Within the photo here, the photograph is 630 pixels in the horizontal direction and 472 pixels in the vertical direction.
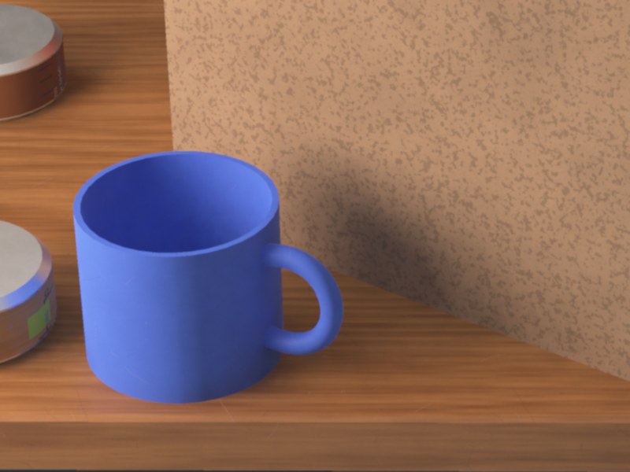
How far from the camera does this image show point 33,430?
38.15 inches

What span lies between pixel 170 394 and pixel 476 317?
0.149 m

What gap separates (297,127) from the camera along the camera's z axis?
103.3cm

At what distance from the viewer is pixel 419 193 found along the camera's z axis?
1005 millimetres

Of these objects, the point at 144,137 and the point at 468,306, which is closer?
the point at 468,306

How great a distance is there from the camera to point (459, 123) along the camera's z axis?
0.971 m

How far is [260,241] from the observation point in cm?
95.1

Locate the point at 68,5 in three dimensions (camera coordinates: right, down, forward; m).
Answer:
(-0.146, -0.137, 1.314)

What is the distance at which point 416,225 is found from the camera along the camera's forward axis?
3.329ft

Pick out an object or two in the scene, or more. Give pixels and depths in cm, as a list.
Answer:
- mug (194,296): 94.4 cm

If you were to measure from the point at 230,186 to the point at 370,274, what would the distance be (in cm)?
8.6

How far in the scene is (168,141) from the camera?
1.172m

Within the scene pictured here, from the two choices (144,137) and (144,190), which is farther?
(144,137)

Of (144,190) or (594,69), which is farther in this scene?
(144,190)

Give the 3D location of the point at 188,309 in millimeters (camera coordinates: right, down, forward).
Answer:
(-54, 31, 947)

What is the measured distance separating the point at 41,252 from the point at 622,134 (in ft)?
0.902

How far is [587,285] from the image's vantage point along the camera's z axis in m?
0.969

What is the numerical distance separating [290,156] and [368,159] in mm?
46
